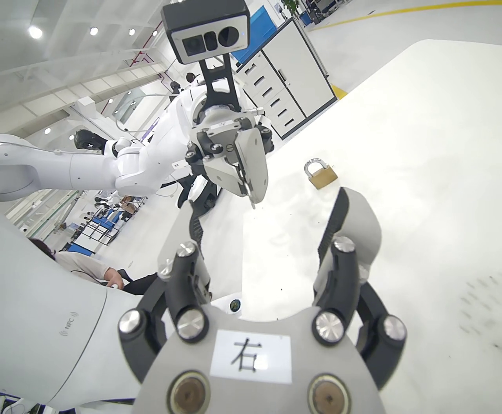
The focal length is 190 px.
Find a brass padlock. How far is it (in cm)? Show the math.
Location: (324, 176)
Edge pixels: (309, 179), (328, 165)
Apparent span = sqrt((328 - 309)^2 + (179 - 165)^2) = 24 px
True span ≈ 4.2 cm
Depth = focal length * true span / apparent span = 190 * 4.2 / 24 = 33.2 cm
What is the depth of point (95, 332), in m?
0.29
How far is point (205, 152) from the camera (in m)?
0.20
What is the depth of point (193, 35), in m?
0.14
